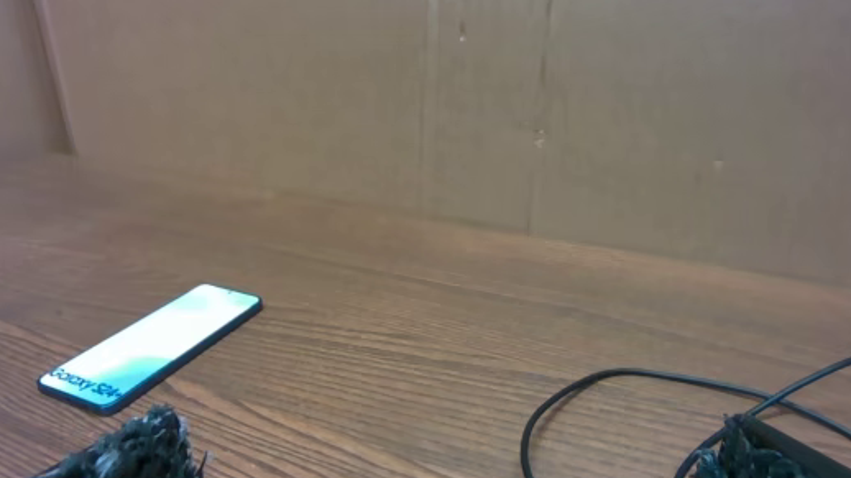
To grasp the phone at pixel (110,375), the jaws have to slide left.
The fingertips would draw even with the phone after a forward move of 24.3 centimetres.
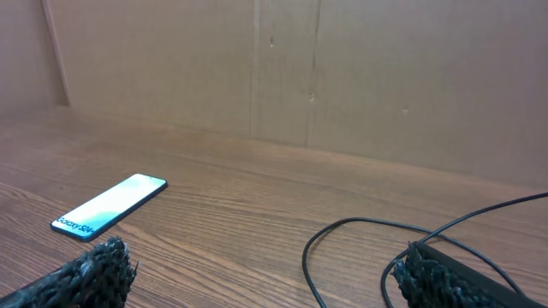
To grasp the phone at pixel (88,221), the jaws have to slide left.
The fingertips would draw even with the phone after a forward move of 24.3 centimetres.
